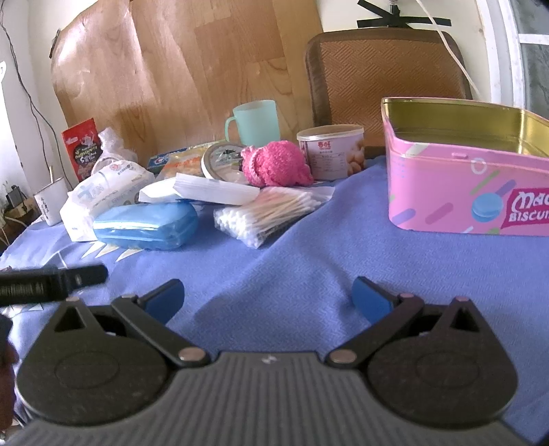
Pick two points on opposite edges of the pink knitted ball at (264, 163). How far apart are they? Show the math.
Real size ~ 7.1 cm
Endpoints: (241, 164), (306, 163)
Apparent size = sqrt((306 - 241)**2 + (164 - 163)**2) = 65 px
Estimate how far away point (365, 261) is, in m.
0.164
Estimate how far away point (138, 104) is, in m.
0.542
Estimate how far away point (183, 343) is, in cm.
6.1
